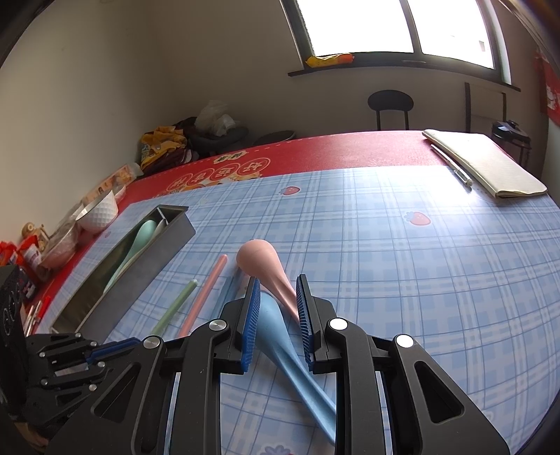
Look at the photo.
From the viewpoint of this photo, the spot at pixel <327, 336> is 7.4 cm away.
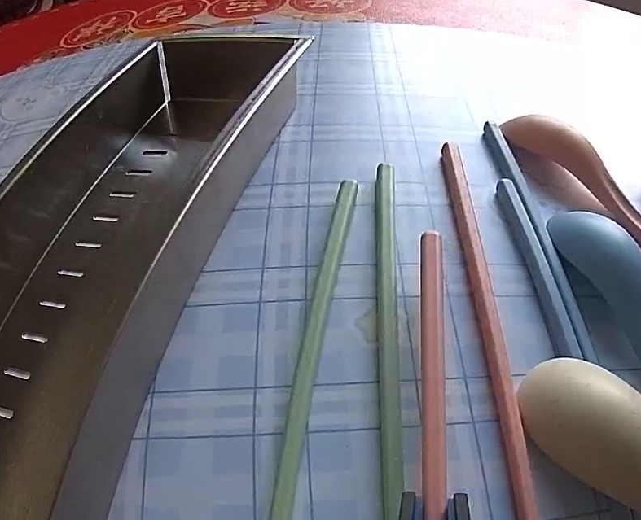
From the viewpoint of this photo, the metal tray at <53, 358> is 16.5 cm away.
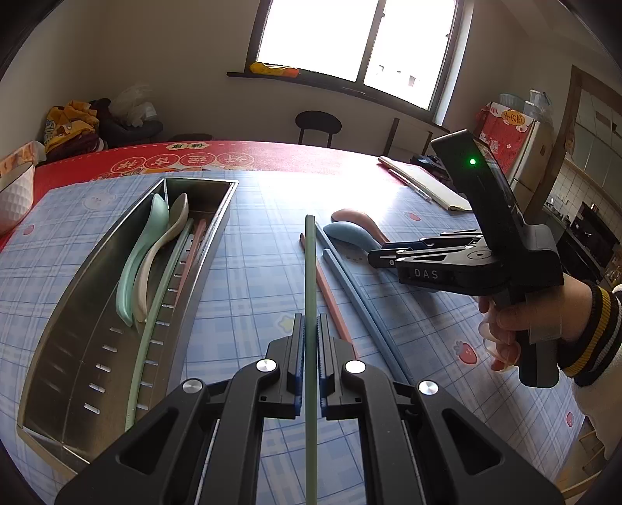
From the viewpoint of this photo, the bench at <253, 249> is 22.6 cm away.
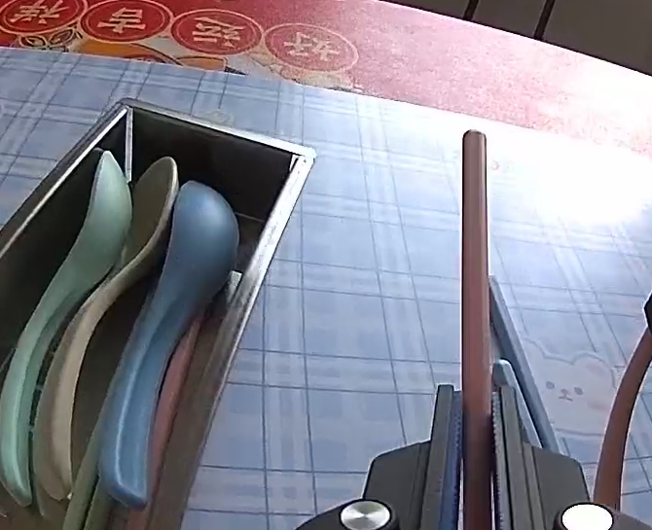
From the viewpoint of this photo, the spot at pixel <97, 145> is 23.5 cm away.
